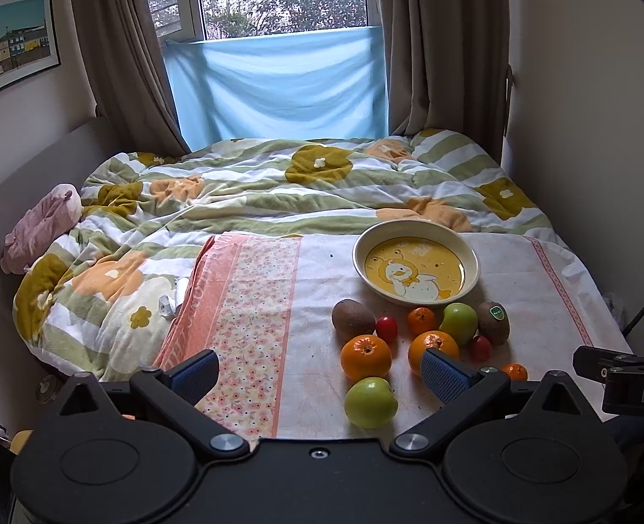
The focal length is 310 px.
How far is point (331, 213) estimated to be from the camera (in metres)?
0.944

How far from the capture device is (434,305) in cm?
39.4

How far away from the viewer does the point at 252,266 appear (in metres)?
0.533

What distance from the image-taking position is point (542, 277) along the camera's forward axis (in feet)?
1.507

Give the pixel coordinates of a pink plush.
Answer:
[42, 228]

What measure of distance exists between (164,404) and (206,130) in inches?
73.33

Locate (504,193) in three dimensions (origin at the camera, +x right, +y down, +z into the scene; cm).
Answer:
(65.3, -25.3, 97.1)

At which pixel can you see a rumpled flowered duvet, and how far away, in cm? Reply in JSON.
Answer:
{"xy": [257, 186], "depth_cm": 112.6}

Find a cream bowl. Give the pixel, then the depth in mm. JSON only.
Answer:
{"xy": [470, 249], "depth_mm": 476}

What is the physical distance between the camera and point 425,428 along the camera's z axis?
0.212 feet

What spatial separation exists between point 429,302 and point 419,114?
3.901 ft

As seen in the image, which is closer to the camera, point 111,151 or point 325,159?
point 325,159

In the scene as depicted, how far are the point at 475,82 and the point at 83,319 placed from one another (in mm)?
1832

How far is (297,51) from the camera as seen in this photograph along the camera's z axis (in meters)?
1.368

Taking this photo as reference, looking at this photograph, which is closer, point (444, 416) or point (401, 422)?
point (444, 416)

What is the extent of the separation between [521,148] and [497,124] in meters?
0.191

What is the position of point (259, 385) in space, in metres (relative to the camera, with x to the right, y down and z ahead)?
(-0.077, 0.152, 0.361)

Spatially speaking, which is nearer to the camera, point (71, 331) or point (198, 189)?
point (71, 331)

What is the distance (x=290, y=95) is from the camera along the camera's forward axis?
152.2 centimetres

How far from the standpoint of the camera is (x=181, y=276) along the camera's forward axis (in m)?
0.823
